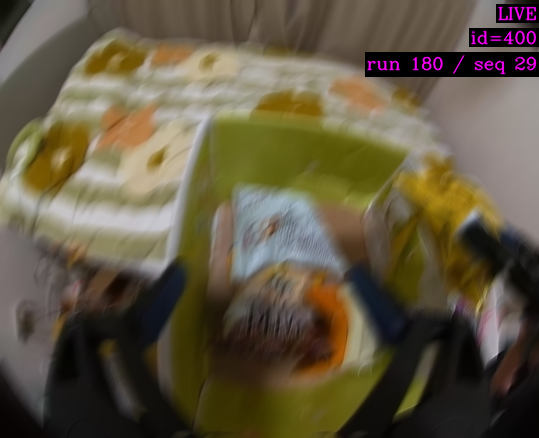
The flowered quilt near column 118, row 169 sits 518 mm from the camera.
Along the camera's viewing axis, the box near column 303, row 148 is 246 mm out.
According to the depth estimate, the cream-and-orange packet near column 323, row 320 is 208 mm from the camera.
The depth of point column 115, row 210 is 462 mm.
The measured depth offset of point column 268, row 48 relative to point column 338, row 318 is 740 mm.
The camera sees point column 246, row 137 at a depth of 222 mm.
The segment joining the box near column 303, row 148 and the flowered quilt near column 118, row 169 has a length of 586 mm.
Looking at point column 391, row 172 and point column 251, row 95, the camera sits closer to point column 391, row 172.
